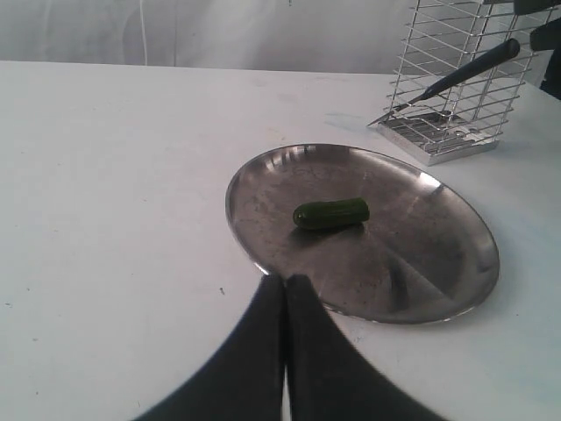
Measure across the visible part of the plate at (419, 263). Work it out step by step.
True size ≈ 25.3 cm
Opposite edges: (227, 189), (496, 279)
Size in pixels = sqrt((496 - 227)^2 + (279 - 189)^2) = 284 px
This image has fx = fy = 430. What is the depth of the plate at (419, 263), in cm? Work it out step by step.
Depth = focal length * true size / size in pixels = 430 * 25.3 / 284 = 38.3 cm
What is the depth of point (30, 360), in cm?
26.3
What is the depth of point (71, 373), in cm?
26.0
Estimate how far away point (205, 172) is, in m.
0.458
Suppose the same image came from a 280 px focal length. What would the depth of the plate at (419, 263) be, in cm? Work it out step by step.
Depth = focal length * true size / size in pixels = 280 * 25.3 / 284 = 24.9 cm
